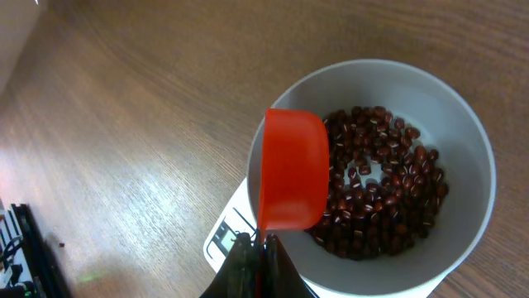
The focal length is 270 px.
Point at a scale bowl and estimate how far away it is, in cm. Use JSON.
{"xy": [388, 84], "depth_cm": 14.9}
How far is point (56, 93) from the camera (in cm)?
51.5
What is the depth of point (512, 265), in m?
0.16
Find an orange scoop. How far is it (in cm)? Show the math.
Location: (294, 164)
Edge pixels: (291, 228), (298, 111)
Apparent size = sqrt((298 - 291)^2 + (228 - 111)^2) = 117 px
Actual size ≈ 5.1 cm
Distance = focal length * actual size / apparent size = 270 * 5.1 / 117 = 11.8 cm
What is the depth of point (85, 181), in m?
0.41
